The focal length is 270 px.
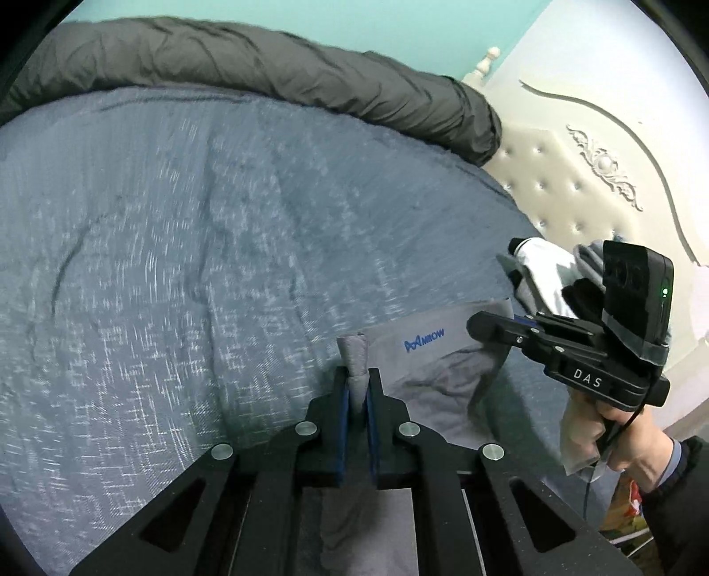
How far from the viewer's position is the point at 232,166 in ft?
1.03

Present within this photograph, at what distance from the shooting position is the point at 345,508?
0.15 metres

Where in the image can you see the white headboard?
[590, 177]

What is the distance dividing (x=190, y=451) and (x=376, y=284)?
247 mm

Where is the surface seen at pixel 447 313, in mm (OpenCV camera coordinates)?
(65, 8, 187)

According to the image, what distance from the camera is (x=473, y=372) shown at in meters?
0.19

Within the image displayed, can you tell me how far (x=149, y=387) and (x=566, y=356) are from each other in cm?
27.1

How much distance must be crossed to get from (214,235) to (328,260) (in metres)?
0.12

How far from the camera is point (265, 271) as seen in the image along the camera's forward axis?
244mm

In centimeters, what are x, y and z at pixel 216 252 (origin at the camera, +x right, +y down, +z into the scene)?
(-13.1, -4.7, 22.8)

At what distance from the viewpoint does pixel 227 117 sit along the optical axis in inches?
15.30

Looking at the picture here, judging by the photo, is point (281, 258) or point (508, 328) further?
point (281, 258)

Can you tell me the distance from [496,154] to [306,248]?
0.97 m

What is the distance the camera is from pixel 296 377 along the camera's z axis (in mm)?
201

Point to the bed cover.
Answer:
(186, 266)

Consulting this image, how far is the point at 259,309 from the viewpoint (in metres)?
0.22

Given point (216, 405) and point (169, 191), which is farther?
point (169, 191)

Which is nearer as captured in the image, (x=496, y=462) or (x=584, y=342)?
(x=496, y=462)

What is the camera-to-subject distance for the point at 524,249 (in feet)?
1.51
